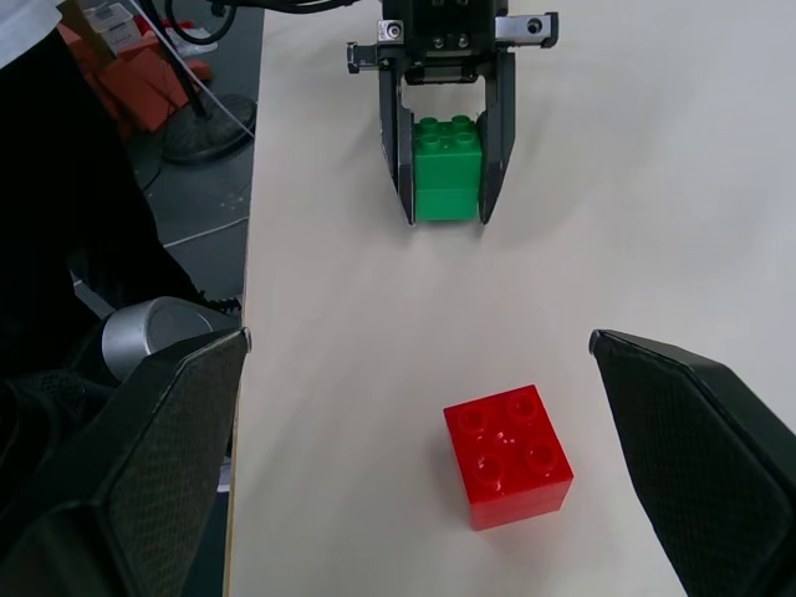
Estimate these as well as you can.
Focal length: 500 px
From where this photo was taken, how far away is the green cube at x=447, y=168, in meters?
Estimated at 0.222 m.
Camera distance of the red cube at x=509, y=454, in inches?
It's about 5.5 in away.
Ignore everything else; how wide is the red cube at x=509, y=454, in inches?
It's about 1.2 in across.
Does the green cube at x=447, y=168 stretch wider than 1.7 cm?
Yes.
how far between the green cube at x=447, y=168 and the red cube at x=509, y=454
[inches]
~5.2 in
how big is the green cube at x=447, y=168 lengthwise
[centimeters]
It comes to about 4.8 cm.
